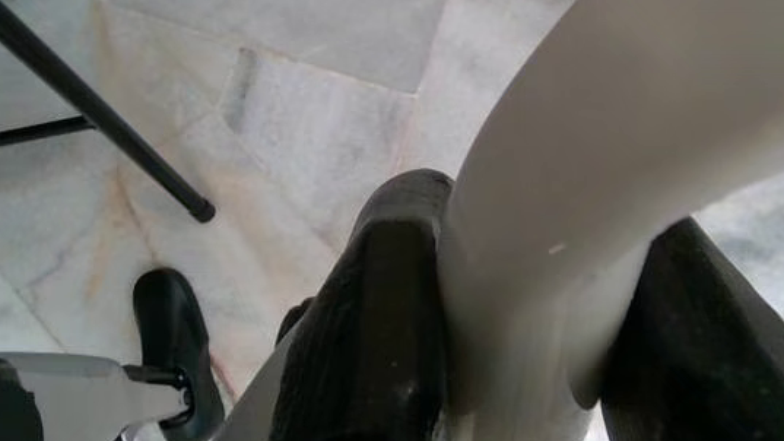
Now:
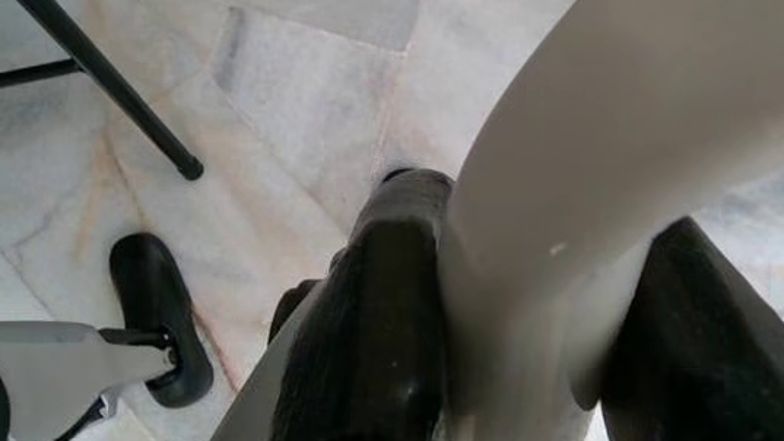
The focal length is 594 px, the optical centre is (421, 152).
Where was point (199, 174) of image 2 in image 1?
[210, 216]
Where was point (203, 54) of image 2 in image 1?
[214, 95]
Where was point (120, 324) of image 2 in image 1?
[138, 362]
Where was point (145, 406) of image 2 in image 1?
out of view
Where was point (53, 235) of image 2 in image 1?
[66, 275]
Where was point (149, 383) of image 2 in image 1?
[162, 423]
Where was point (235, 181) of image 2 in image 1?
[247, 223]
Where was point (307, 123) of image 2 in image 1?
[318, 165]
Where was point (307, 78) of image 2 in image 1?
[318, 119]
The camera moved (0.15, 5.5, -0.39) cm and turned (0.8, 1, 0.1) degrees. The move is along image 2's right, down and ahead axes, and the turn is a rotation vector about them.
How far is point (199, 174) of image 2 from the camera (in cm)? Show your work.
In image 1: (210, 216)
Lens distortion: small
Corrected for the turn = (210, 216) rotated by (-0.8, -1, -0.1) degrees = (198, 225)
Disparity in y = 225 - 174 = 51 px
Pixels from centre = 225 - 152 = 73 px
Depth = (focal length · move down - pixels from centre · move ahead) / disparity = (594 · 5.5 - 73 · (-0.39)) / 51 = (3267 - (-28.47)) / 51 = 3295.47 / 51 = 64.6 cm
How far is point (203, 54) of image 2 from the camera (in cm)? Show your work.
In image 1: (214, 95)
Lens distortion: small
Corrected for the turn = (214, 95) rotated by (-0.8, -1, -0.1) degrees = (202, 103)
Disparity in y = 103 - 54 = 49 px
Pixels from centre = 103 - 152 = -49 px
Depth = (focal length · move down - pixels from centre · move ahead) / disparity = (594 · 5.5 - (-49) · (-0.39)) / 49 = (3267 - 19.11) / 49 = 3247.89 / 49 = 66.3 cm
